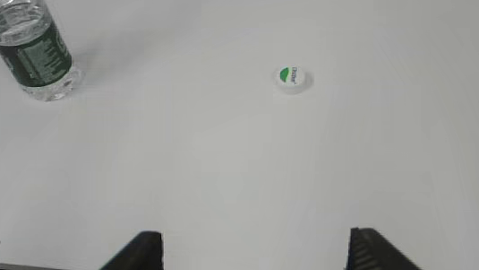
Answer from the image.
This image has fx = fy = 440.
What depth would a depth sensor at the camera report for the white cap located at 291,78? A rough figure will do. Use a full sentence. The image puts the white cap located at 291,78 at a depth of 45 cm.
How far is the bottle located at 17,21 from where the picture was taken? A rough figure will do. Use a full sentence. Relative to the camera, the bottle located at 17,21 sits at a depth of 39 cm.
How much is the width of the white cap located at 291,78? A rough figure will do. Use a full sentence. The real width of the white cap located at 291,78 is roughly 3 cm.
